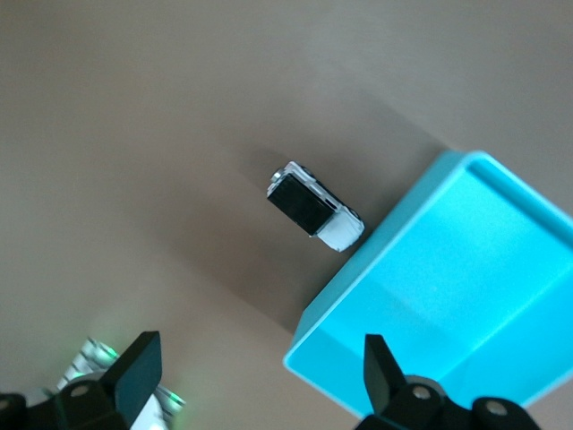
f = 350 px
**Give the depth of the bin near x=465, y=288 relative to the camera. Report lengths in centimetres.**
45.7 cm

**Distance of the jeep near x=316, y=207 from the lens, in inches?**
15.7 in

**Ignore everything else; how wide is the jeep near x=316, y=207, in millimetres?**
53 mm

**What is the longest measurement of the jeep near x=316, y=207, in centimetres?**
12.9 cm

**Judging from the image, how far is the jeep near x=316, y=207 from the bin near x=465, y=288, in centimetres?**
23.5 cm

